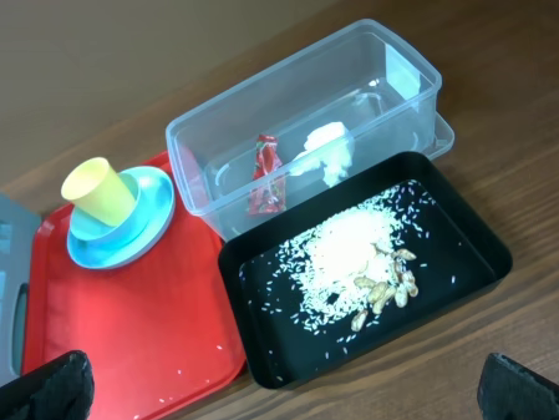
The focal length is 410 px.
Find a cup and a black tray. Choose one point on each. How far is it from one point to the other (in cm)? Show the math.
Cup: at (96, 191), depth ≈ 53.9 cm
Black tray: at (465, 254), depth ≈ 41.7 cm
Gap in the image plane ≈ 44.5 cm
Depth gap = 53.9 - 41.7 = 12.2 cm
Total distance = √(gap in the image plane² + depth gap²) = √(44.5² + 12.2²) = 46.1 cm
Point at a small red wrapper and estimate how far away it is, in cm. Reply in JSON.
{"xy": [268, 197], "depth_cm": 45.9}
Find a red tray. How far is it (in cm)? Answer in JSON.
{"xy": [141, 313], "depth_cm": 51.1}
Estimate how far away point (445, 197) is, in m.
0.44
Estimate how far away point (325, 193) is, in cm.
47.5
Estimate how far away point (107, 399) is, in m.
0.46
